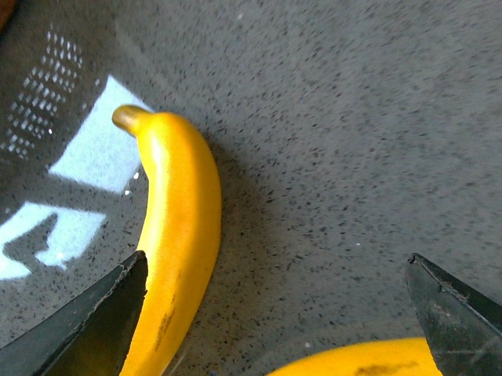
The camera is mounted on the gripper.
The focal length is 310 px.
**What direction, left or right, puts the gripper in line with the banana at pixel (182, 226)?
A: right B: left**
B

